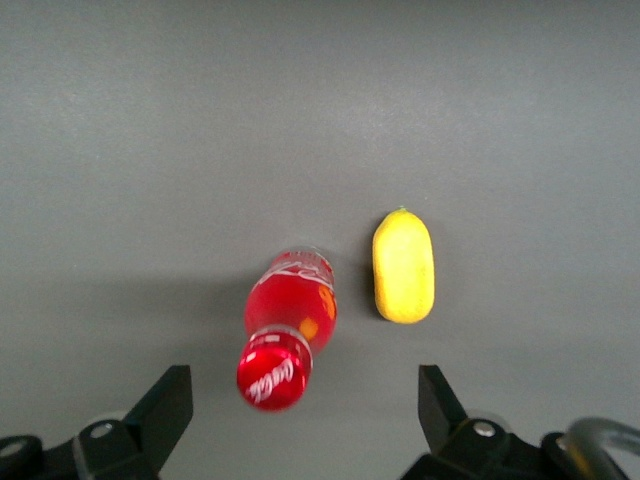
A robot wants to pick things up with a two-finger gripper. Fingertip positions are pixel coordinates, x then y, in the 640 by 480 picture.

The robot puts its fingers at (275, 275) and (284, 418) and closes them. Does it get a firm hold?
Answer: Yes

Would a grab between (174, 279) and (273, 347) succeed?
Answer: No

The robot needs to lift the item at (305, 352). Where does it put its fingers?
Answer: [[221, 401], [344, 292]]

